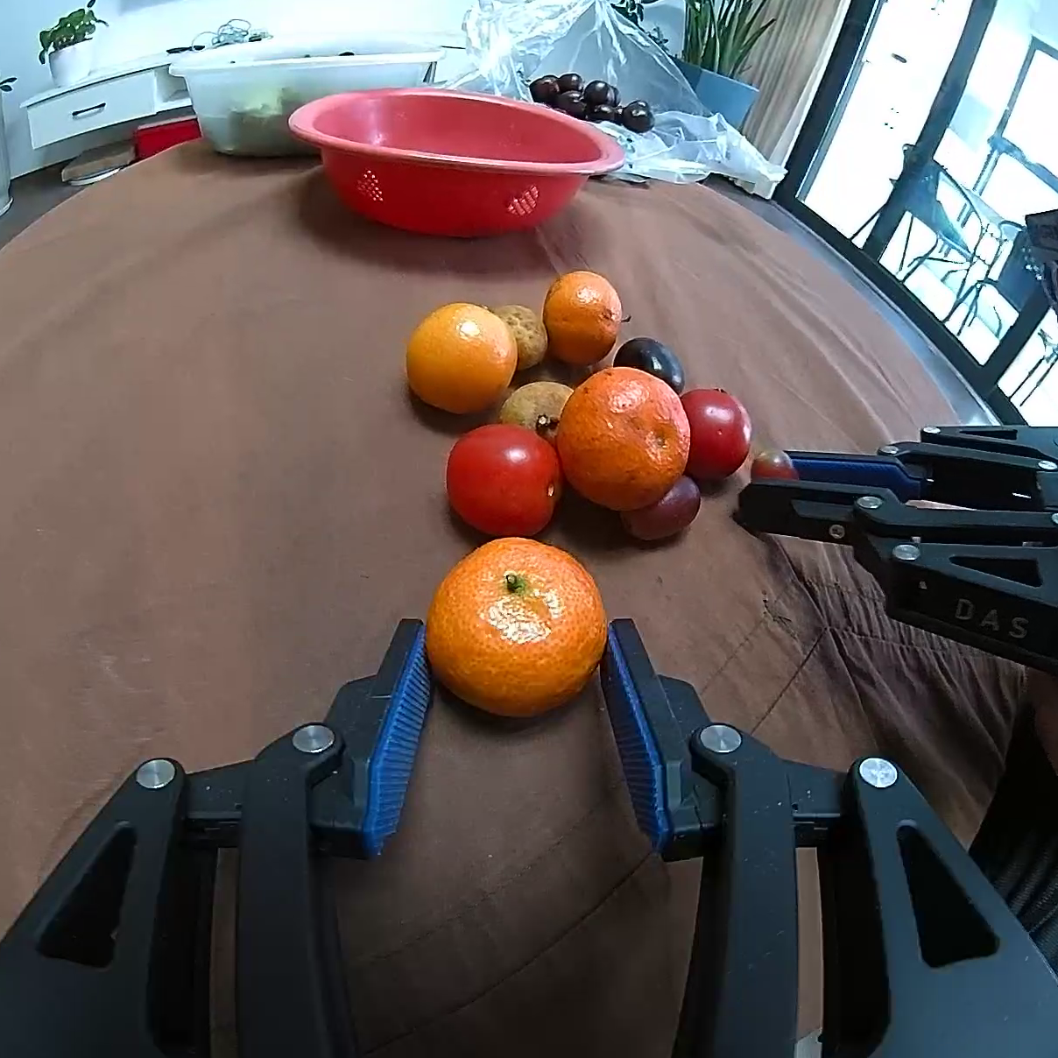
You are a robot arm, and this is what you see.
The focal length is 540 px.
1. Does the orange at pixel x=514, y=626 exceed the width that fits between gripper fingers opened to 2cm? Answer yes or no.
Yes.
2. In the displayed image, does the red bowl at pixel x=426, y=160 lie down or up relative to the orange at pixel x=514, y=626?
Up.
3. If the robot picked up the orange at pixel x=514, y=626 and set it down at the red bowl at pixel x=426, y=160, would the object move farther from the camera or closer to the camera?
Farther.
